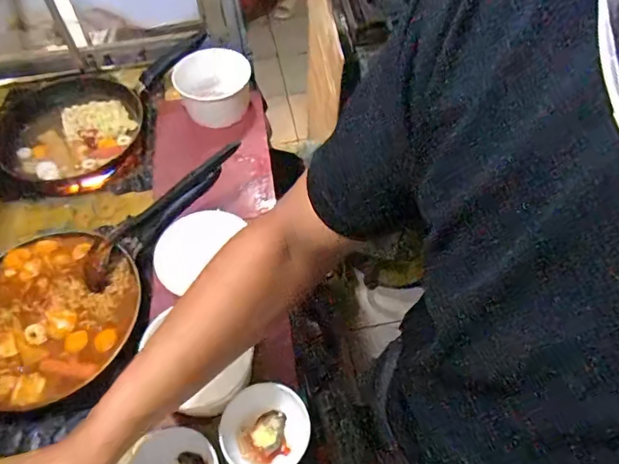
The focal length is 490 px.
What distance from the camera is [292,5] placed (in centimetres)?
259.5

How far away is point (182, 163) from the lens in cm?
78.9

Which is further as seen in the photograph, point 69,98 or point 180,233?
point 69,98

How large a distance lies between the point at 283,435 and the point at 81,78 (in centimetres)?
72.1

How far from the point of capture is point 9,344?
0.579 m

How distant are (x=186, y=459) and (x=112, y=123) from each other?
0.558 m

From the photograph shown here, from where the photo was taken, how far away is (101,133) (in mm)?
803

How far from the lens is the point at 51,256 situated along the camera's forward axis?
0.649 m

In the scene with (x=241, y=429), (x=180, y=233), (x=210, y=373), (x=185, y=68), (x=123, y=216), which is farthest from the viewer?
(x=185, y=68)

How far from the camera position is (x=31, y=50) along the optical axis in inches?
34.68

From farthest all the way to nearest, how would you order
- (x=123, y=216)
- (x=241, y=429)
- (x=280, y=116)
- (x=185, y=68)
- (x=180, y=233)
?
(x=280, y=116) > (x=185, y=68) > (x=123, y=216) > (x=180, y=233) > (x=241, y=429)

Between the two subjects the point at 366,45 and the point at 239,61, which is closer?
the point at 239,61

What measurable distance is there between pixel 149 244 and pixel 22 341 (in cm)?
18.8

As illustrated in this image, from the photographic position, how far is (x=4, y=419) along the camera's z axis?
540mm

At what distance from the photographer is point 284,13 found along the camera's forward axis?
259.0cm

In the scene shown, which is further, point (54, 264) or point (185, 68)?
point (185, 68)

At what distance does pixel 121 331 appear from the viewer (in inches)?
23.07

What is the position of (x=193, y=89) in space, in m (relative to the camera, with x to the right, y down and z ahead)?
(-0.202, -0.249, 0.847)

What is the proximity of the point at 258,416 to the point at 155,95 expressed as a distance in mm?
582

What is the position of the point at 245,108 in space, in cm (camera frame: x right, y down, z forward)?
(-10.7, -20.4, 80.4)

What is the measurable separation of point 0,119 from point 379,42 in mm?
717

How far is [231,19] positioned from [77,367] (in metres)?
0.772

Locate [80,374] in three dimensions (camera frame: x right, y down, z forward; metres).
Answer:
(-0.268, 0.166, 0.561)
